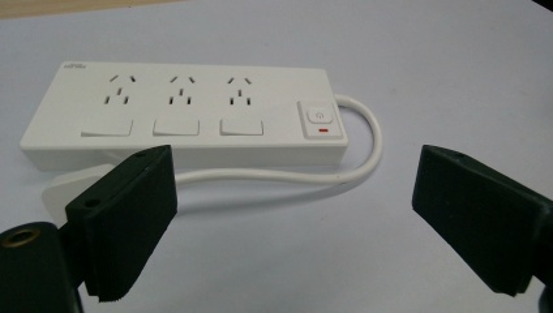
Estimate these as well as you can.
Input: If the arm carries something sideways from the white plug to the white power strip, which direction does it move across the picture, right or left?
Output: right
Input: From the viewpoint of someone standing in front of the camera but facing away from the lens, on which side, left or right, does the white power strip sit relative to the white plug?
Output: right
